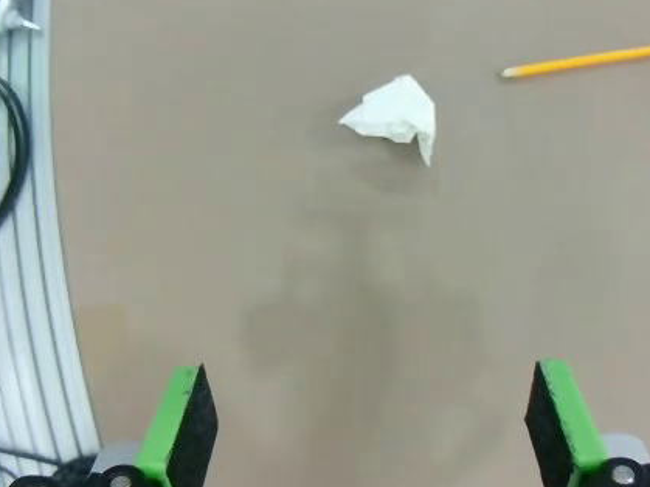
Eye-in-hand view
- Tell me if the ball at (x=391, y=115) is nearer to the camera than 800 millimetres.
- yes
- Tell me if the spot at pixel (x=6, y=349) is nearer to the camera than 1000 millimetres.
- yes
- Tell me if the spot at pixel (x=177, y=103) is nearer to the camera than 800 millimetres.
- yes
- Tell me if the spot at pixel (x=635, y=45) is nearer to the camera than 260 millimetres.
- no
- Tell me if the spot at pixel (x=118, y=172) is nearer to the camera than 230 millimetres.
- no
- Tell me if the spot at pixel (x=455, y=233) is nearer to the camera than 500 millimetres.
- yes
